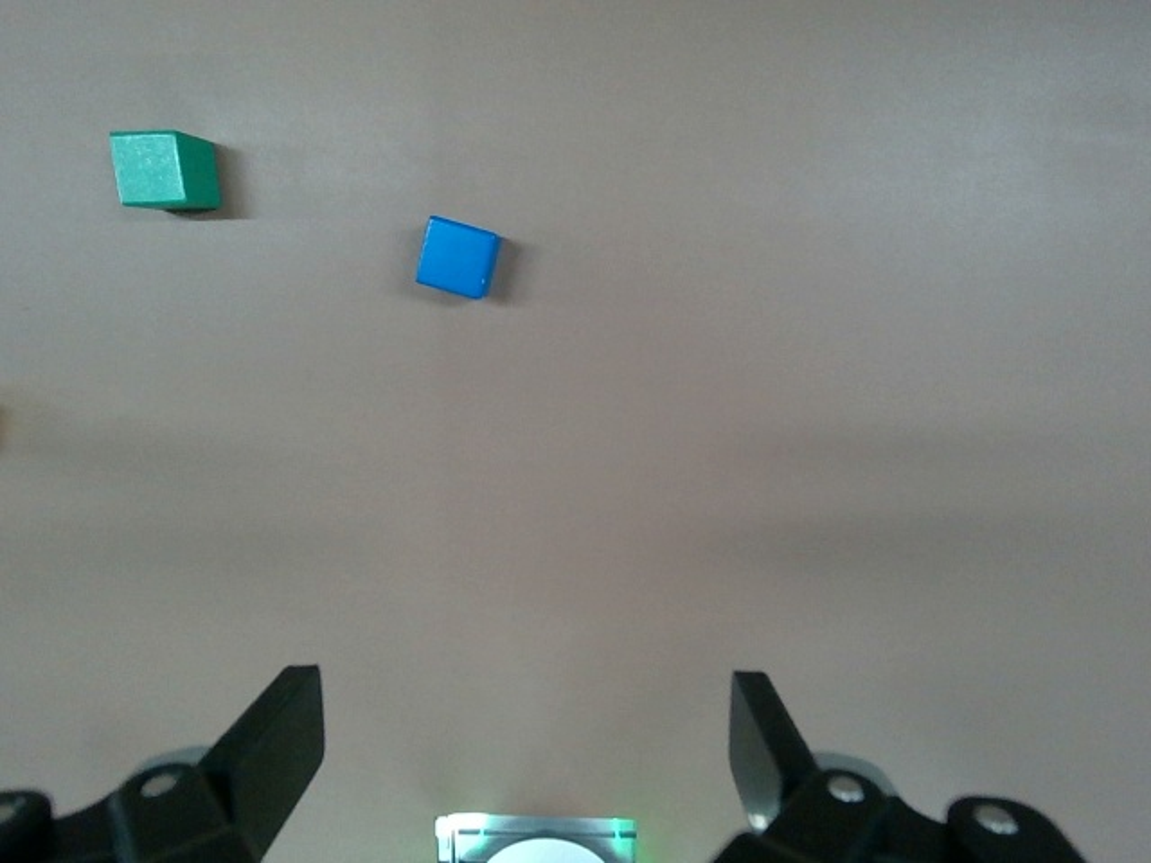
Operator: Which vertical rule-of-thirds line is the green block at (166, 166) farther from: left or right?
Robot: Right
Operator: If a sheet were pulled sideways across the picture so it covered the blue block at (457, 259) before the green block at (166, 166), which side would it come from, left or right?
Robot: Right
